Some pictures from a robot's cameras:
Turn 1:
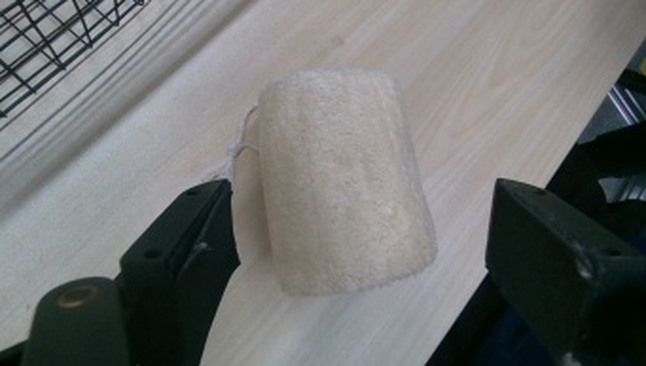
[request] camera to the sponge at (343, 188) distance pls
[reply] 138 millimetres
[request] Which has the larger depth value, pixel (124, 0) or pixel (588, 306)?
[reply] Pixel (124, 0)
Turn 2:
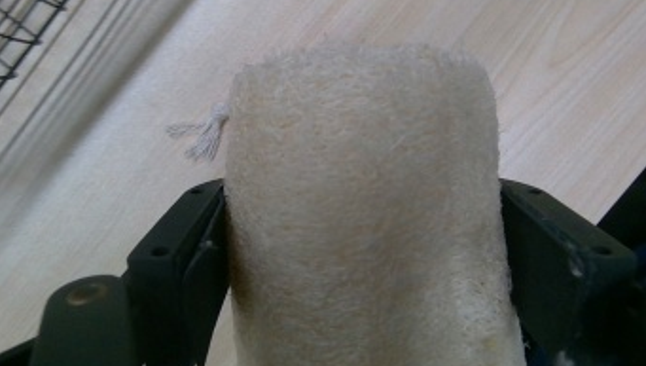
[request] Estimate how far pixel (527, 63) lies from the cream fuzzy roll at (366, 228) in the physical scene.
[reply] 129 millimetres
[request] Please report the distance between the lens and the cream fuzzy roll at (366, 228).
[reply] 77 millimetres
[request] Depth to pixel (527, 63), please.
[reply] 166 millimetres
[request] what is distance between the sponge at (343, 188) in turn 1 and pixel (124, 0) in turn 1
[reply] 119 millimetres
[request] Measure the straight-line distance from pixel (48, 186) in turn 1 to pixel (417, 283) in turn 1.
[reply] 173 millimetres
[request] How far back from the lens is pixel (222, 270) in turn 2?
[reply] 86 millimetres
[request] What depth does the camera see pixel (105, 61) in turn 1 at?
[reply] 162 millimetres
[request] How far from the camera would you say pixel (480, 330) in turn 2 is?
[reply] 80 millimetres
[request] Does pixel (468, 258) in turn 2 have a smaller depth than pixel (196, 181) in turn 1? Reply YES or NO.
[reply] YES
